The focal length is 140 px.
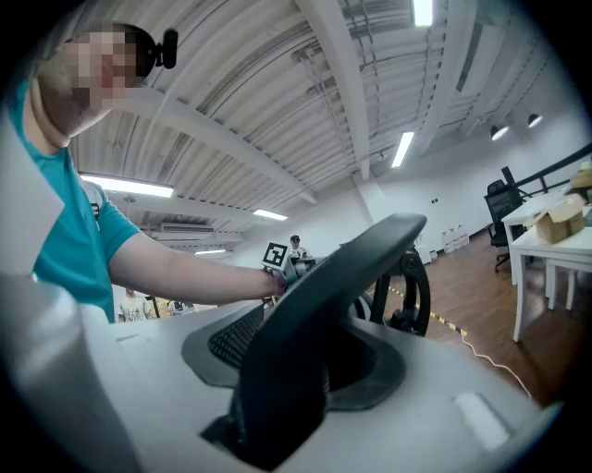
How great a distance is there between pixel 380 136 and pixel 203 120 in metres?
3.008

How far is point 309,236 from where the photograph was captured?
378.5 cm

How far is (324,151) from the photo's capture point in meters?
2.341

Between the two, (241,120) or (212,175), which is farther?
(212,175)

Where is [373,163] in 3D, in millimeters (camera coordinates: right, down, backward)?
(1984, -1791, -3044)

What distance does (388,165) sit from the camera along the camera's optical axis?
2946mm

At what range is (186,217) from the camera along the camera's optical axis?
262.4cm

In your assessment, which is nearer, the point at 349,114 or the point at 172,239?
the point at 349,114

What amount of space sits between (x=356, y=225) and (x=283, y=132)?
2619 millimetres

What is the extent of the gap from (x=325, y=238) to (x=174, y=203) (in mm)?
3360

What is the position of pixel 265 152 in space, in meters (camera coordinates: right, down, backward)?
(-0.465, -1.272, -1.992)

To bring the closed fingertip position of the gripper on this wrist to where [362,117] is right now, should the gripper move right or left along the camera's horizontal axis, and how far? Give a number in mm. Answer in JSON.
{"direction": "right", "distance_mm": 919}

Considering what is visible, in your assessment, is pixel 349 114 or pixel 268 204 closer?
pixel 349 114

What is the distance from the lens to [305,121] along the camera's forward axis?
1.686m

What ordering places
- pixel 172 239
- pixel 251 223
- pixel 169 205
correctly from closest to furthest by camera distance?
1. pixel 169 205
2. pixel 172 239
3. pixel 251 223

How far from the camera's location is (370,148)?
98.60 inches

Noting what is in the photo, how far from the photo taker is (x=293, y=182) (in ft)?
8.745

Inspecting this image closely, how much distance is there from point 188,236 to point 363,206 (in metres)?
4.361

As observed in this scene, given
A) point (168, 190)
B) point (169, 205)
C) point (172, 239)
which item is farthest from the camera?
point (172, 239)

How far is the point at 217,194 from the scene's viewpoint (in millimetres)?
2436

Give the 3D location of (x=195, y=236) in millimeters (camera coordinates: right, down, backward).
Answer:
(-2508, 81, -3114)

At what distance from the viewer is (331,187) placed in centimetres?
357.3

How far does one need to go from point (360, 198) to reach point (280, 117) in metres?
2.613

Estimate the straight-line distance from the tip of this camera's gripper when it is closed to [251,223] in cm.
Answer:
432.6

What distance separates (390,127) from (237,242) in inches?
206.95

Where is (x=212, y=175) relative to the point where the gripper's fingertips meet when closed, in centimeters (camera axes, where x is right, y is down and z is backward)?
(-132.6, -99.0, -187.4)
